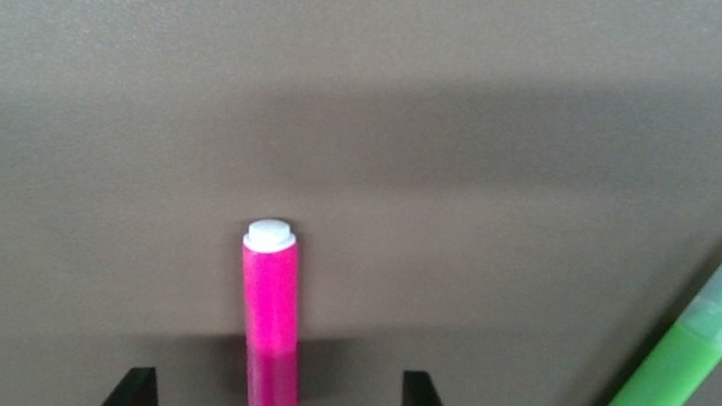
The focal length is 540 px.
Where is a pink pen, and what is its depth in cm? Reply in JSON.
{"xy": [269, 370], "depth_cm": 16.1}
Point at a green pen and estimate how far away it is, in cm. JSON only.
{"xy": [682, 370], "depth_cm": 16.4}
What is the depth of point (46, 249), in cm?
16.5
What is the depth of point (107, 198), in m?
0.161
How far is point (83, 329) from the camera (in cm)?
17.2
